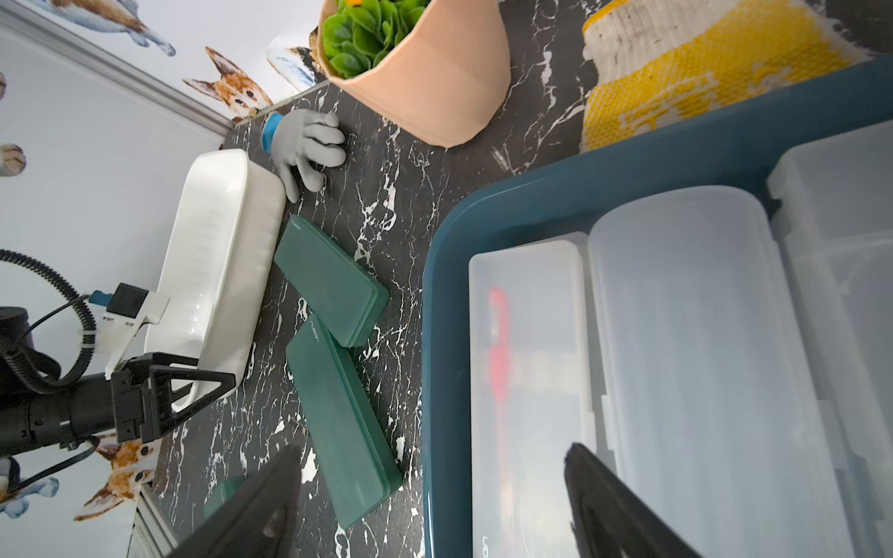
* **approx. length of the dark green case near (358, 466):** 193 mm.
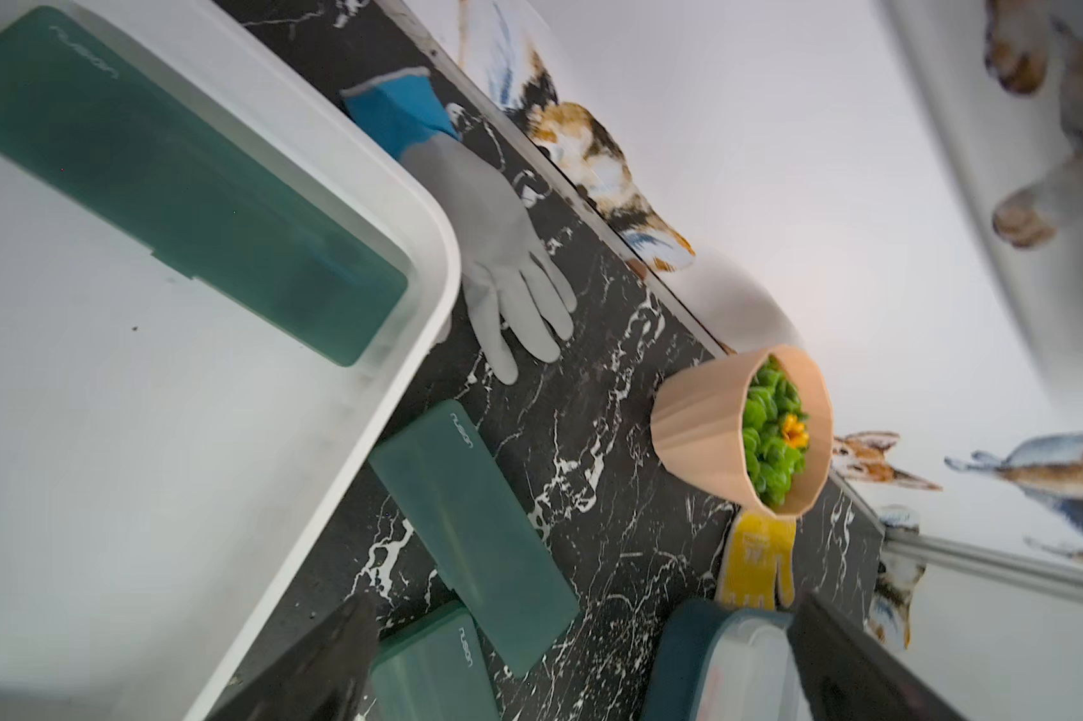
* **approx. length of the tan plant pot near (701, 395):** 163 mm.
